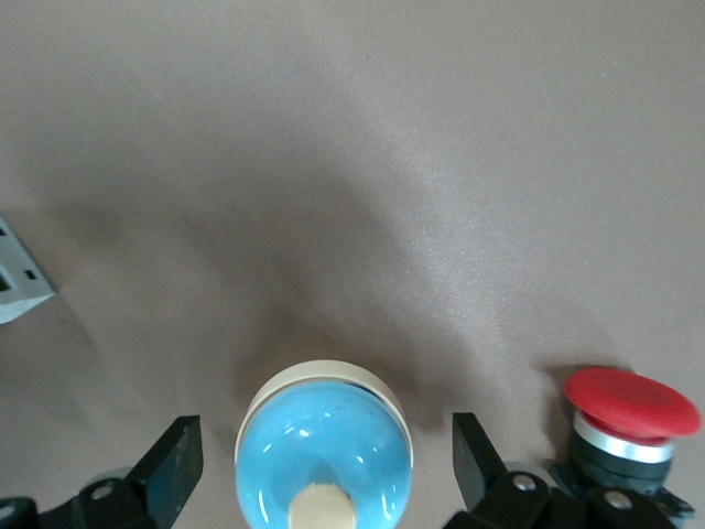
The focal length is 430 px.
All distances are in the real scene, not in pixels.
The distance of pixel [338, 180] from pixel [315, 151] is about 0.5in.
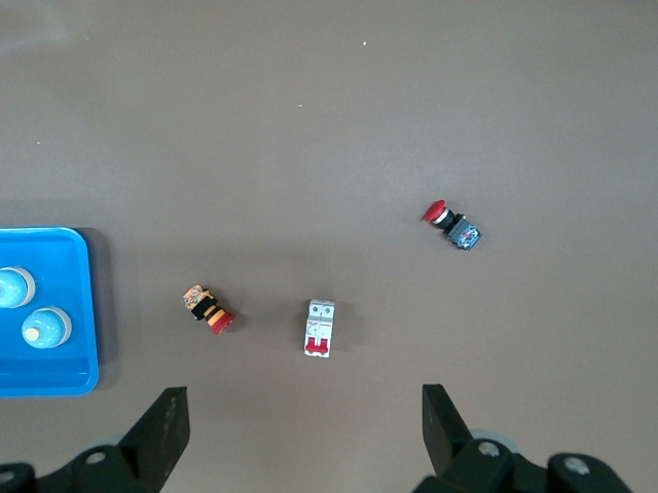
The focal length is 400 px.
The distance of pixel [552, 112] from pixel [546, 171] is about 3.3in.
